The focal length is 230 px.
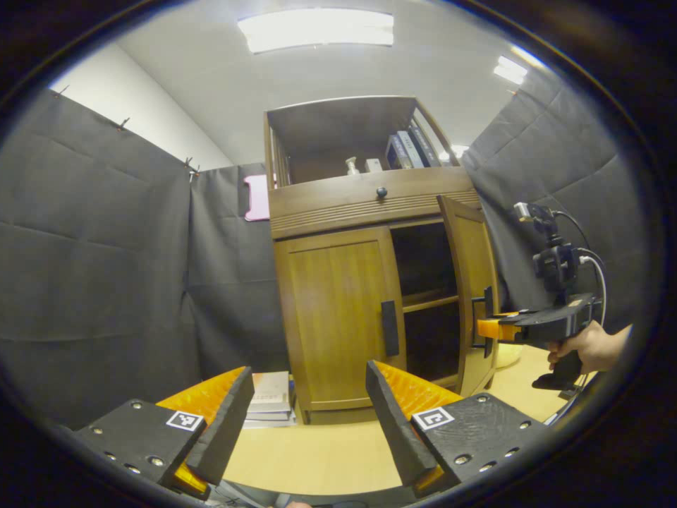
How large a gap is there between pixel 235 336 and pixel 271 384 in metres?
0.452

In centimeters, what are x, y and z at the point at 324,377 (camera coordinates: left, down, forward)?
(2.6, 36.3, 50.7)

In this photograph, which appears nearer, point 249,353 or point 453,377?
point 453,377

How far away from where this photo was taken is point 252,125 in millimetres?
2123

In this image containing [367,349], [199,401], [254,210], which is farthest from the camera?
[254,210]

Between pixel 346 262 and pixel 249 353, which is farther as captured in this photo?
pixel 249 353

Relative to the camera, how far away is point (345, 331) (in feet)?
1.718

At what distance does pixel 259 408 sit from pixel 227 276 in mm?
775

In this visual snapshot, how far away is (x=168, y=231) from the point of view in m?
0.909

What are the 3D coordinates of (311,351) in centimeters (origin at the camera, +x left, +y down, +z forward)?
(6.1, 27.8, 51.4)

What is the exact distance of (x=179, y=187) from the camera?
108.4 centimetres

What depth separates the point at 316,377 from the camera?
1.660 feet

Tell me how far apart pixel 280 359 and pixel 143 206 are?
3.702 ft

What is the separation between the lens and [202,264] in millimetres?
1025

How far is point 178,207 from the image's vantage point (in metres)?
1.036

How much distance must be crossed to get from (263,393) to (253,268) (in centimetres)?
72.6

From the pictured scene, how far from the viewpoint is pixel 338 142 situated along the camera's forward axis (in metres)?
0.945

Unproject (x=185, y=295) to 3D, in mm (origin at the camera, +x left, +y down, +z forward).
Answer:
(750, 240, 915)

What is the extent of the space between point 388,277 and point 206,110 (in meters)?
2.684

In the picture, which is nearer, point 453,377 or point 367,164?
point 453,377

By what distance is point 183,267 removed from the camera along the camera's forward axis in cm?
94.4

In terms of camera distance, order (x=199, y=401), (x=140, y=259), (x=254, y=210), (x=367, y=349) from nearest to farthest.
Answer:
1. (x=199, y=401)
2. (x=367, y=349)
3. (x=140, y=259)
4. (x=254, y=210)

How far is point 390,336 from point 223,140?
2.982m
